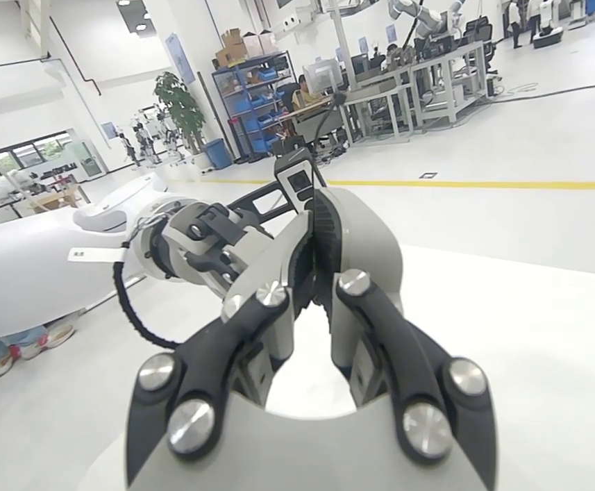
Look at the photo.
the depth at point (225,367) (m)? about 0.075 m
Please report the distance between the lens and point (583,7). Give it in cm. about 435.5 cm
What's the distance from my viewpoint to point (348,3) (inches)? about 143.4 in
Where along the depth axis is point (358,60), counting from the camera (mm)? about 3822 mm
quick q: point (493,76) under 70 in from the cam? no
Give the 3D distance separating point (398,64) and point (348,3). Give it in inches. about 43.0 in
